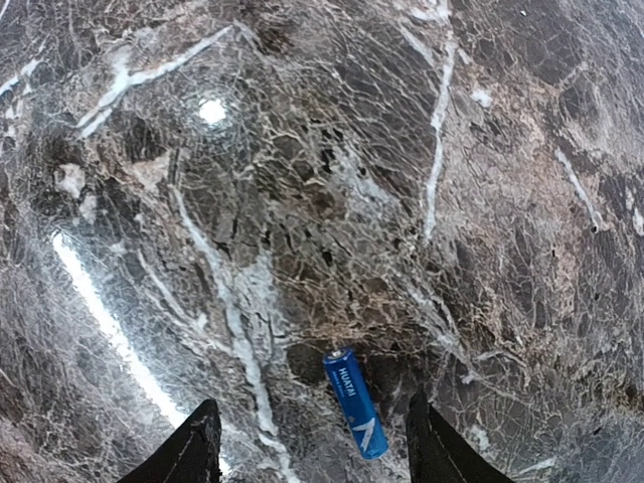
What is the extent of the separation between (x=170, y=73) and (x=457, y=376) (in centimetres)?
15.5

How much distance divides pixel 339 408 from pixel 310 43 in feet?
0.43

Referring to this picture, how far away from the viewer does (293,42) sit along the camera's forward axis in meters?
0.11

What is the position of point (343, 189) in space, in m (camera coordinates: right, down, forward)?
(0.010, -0.017, 0.112)

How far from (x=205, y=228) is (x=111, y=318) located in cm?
5.0

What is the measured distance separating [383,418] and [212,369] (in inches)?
2.51

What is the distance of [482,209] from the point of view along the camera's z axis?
114 millimetres

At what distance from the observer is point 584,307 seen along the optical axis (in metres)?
0.12

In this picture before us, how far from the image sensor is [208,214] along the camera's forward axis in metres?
0.11

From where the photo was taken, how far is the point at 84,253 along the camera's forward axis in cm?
10.8

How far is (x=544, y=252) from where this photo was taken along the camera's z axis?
0.380 ft

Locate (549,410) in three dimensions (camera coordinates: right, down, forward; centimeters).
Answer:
(10.6, 7.5, 11.7)

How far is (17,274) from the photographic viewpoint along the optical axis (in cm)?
10.6

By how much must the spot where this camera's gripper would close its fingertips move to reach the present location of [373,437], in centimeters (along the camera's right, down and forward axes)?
(2.0, 1.4, 1.0)

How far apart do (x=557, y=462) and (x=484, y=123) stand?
0.544 feet

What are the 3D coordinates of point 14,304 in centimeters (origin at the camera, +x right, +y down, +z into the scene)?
(-12.6, 2.6, 10.6)

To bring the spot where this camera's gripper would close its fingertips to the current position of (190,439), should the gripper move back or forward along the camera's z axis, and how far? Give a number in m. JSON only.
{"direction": "back", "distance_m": 0.025}

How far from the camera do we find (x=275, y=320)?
0.11 metres

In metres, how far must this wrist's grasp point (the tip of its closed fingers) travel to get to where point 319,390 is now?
0.02

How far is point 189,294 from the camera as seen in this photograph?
0.11 meters

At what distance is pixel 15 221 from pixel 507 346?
0.21m

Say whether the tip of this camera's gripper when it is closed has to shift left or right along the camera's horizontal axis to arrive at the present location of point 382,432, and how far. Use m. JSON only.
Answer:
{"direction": "right", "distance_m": 0.024}
